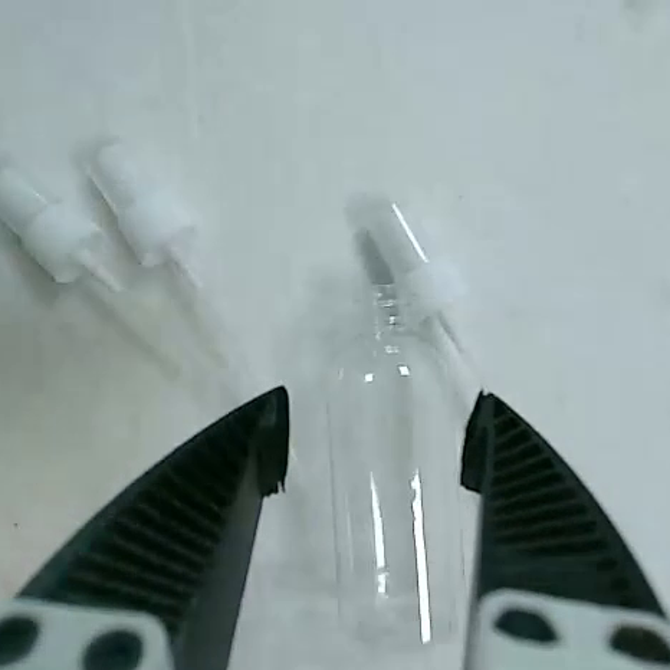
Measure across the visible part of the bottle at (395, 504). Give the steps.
Real span ≈ 13.0 cm
Opposite edges: (394, 288), (397, 646)
Span in pixels = √((397 − 394)² + (646 − 288)²) = 358 px
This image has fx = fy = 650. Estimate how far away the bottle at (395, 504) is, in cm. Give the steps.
Distance = focal length × real span ÷ span in pixels = 650 × 13.0 ÷ 358 = 23.6 cm
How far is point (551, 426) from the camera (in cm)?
24.7
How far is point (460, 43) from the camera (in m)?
0.265
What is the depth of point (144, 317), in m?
0.240
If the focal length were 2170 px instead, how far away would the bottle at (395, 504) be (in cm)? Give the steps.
Distance = focal length × real span ÷ span in pixels = 2170 × 13.0 ÷ 358 = 78.8 cm
